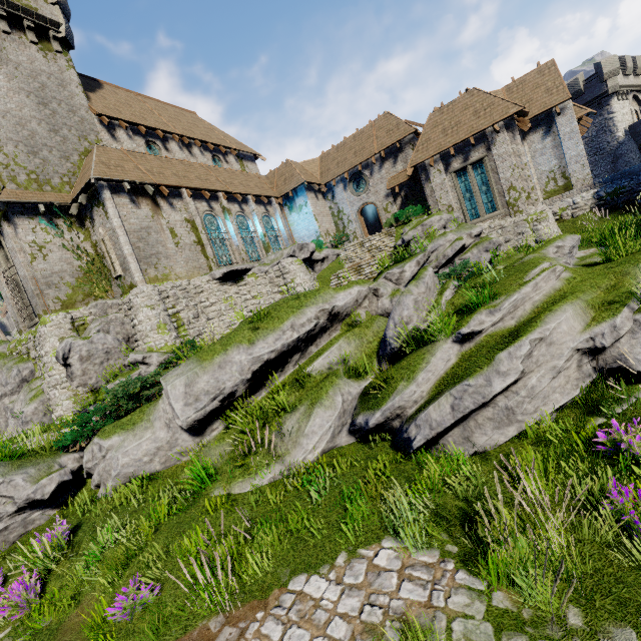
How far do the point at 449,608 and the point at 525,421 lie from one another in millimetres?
3421

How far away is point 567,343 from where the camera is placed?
5.71 meters

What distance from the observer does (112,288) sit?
1848 centimetres

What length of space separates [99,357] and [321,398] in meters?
12.8

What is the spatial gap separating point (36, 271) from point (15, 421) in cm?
746

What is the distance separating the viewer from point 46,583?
6.24m

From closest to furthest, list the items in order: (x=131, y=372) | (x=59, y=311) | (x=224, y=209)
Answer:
(x=131, y=372) < (x=59, y=311) < (x=224, y=209)

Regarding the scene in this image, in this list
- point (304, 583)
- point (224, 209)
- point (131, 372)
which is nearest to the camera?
point (304, 583)

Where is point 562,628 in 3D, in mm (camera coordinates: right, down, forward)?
(2369, 3016, 3139)

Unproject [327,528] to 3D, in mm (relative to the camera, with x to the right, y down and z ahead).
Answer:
(111, 3528, 5441)

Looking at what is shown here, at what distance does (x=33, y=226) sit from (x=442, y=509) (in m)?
21.6

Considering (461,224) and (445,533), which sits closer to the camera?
(445,533)

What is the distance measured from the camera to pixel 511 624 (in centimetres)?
325

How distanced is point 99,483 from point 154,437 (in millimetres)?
1950

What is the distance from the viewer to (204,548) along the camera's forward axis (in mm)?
5570

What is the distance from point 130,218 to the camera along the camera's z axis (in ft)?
57.4

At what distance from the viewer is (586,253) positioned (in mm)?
10773

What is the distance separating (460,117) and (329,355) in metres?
20.2

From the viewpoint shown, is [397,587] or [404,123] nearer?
[397,587]

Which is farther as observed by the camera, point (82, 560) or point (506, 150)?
point (506, 150)

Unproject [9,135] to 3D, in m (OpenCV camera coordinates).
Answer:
(-16.03, -9.52, 16.52)

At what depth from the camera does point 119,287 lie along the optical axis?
18.1m

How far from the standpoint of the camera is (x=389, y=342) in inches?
320
